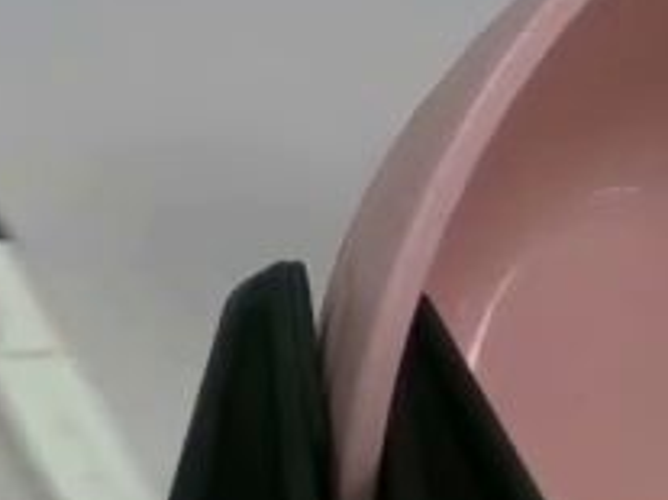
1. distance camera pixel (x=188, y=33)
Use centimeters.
48.2cm.
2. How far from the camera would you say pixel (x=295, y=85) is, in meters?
0.477m.
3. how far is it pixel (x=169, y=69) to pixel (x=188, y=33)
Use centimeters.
3.0cm.
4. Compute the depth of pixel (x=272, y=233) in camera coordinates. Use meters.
0.406m.
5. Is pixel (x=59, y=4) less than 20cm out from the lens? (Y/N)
N.
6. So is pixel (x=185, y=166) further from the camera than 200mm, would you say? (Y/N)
Y.
